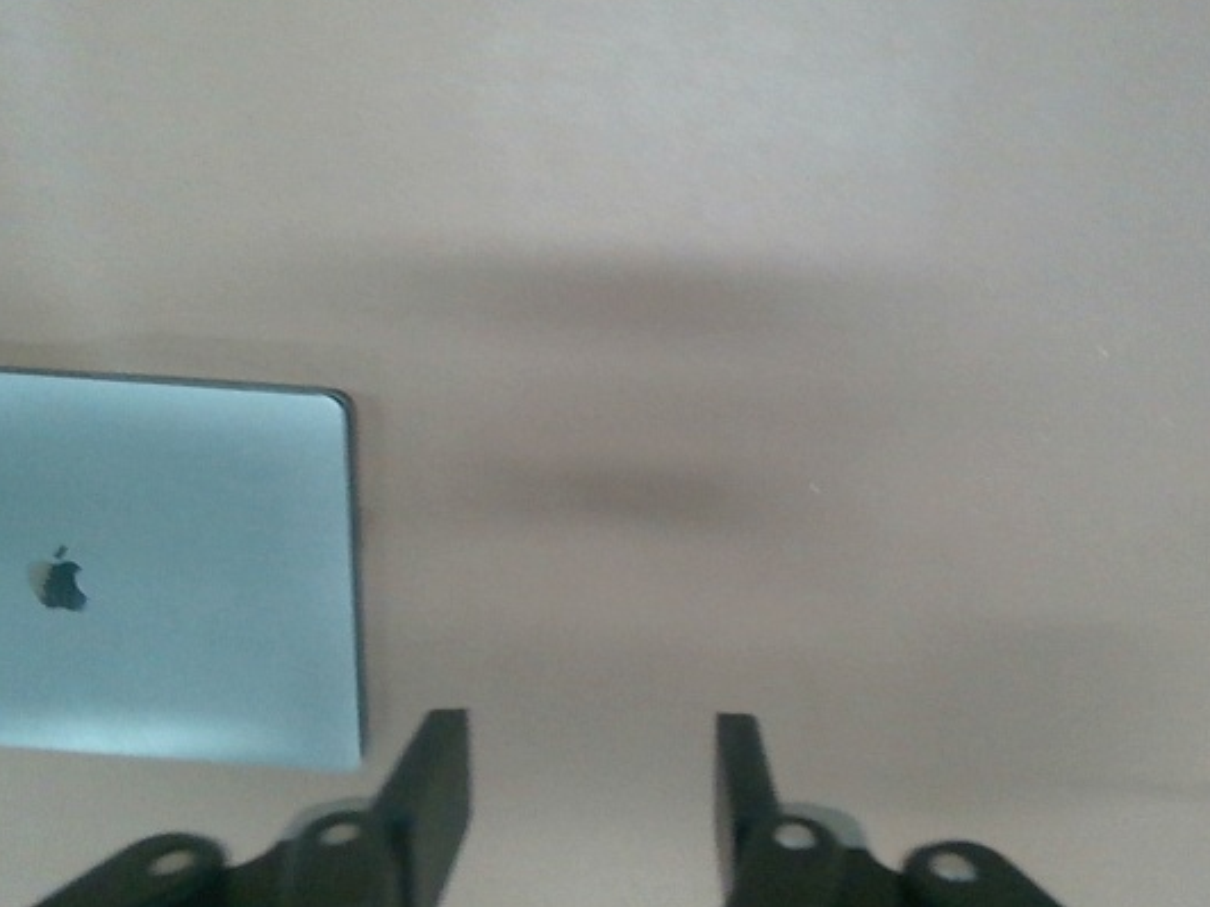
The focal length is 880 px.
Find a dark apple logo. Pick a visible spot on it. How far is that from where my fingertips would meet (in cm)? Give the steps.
Where the fingertips would meet: at (596, 762), depth ≈ 16.4 cm
Dark apple logo: at (53, 576), depth ≈ 44.3 cm
Forward = object depth - fingertip depth = 44.3 - 16.4 = 27.9 cm
Right of the fingertips ≈ -29.4 cm
Down from the fingertips ≈ 0.8 cm
Total distance = √(forward² + right² + down²) = √(27.9² + (-29.4)² + 0.8²) = 40.5 cm
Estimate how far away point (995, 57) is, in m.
0.37
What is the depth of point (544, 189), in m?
0.39
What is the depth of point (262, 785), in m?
0.49
